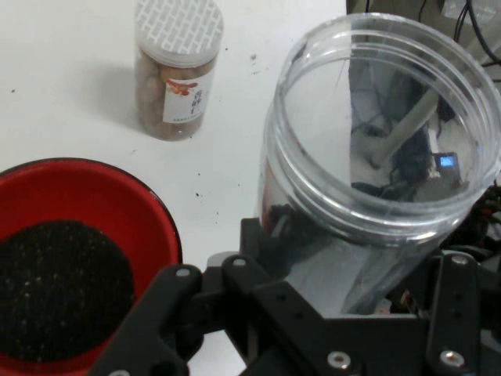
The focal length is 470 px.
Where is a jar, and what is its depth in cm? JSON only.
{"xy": [178, 33], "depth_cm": 33.8}
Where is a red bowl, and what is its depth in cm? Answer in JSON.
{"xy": [91, 192], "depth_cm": 35.9}
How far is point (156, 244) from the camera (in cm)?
34.9
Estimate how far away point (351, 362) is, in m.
0.092
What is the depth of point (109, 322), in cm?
34.6
